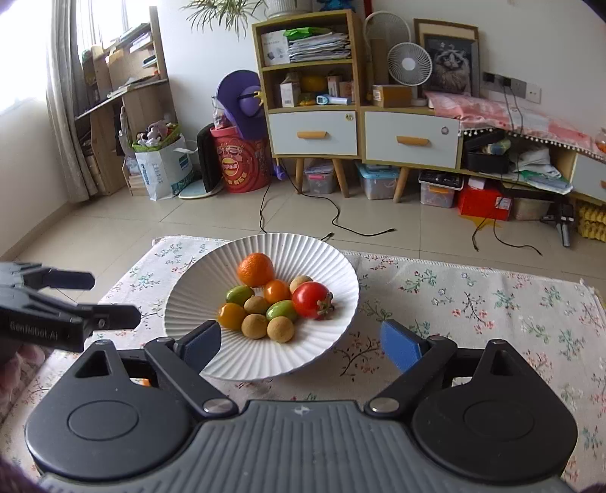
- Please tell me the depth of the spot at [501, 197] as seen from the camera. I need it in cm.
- 89.1 centimetres
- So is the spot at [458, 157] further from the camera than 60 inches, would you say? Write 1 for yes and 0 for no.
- 0
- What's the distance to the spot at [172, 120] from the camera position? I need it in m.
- 1.515 metres
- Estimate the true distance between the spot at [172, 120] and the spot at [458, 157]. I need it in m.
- 1.618 metres
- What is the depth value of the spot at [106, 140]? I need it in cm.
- 159.9 centimetres
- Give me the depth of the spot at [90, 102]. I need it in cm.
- 156.3 centimetres
